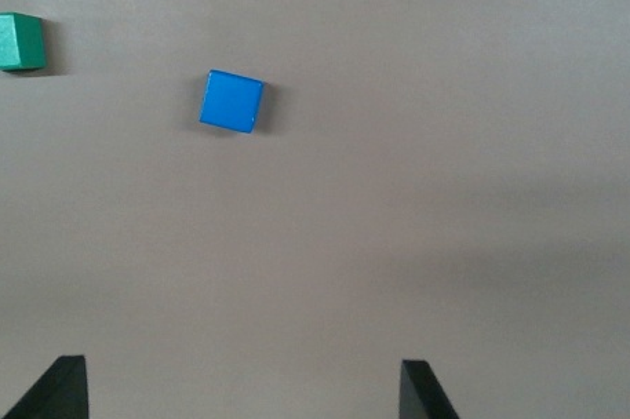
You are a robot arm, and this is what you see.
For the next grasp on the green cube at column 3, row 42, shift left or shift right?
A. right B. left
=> B
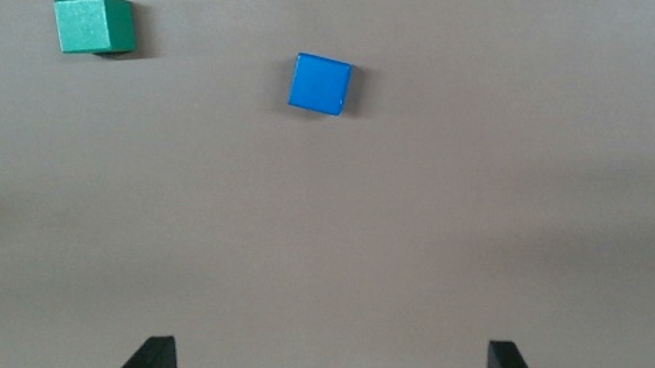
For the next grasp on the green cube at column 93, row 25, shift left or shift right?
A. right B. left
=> B
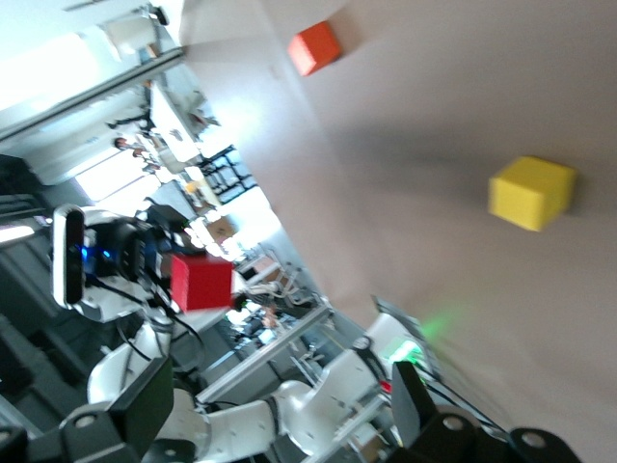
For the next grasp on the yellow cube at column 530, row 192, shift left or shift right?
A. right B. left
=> A
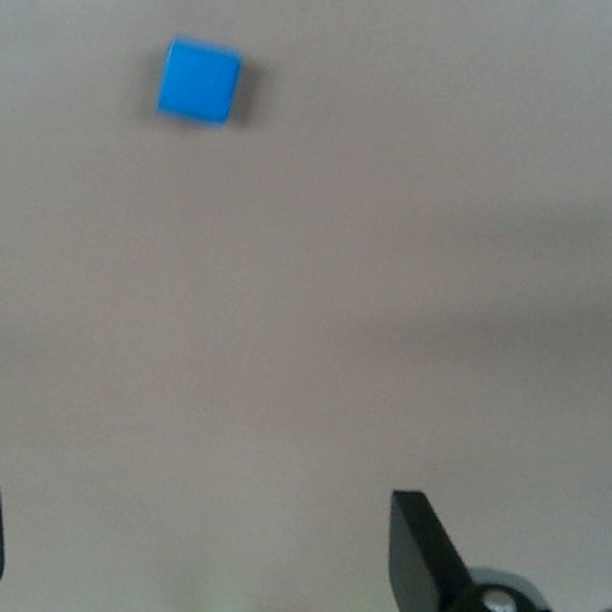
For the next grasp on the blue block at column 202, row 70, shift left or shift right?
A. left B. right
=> A
